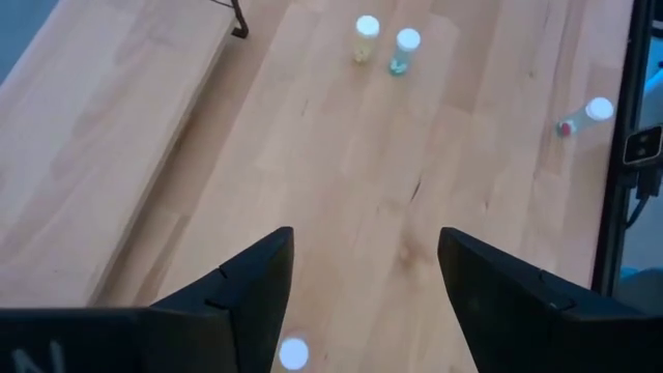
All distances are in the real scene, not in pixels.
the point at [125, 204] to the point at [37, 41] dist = 223 mm
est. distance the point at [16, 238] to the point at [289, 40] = 376 mm
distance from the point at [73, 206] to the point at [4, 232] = 66 mm
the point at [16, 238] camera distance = 329 mm
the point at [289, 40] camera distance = 449 mm
